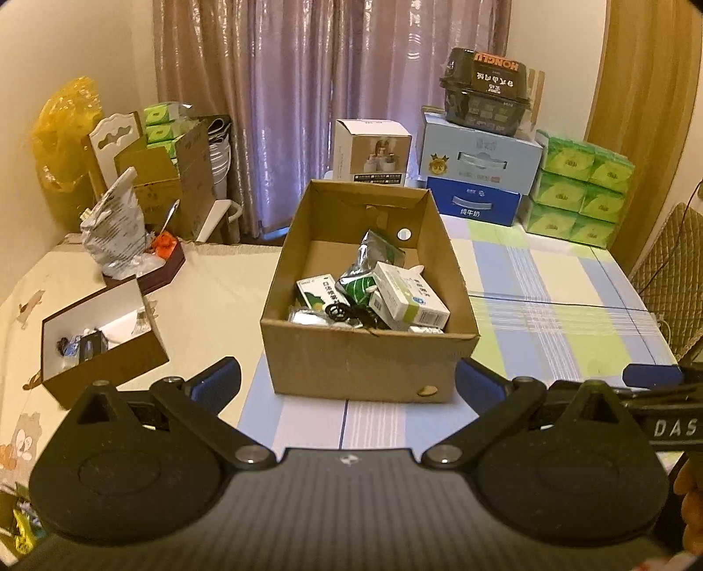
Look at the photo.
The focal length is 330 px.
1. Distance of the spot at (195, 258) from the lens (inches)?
Estimated at 40.0 inches.
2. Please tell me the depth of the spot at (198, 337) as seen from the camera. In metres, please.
Close to 0.773 metres.
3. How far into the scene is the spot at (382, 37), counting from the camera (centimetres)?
Close to 125.6 centimetres.
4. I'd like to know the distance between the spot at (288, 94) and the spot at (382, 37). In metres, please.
Estimated: 0.566 metres.
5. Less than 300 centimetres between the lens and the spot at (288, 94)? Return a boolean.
true
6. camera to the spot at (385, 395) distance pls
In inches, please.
It's 14.3 inches away.
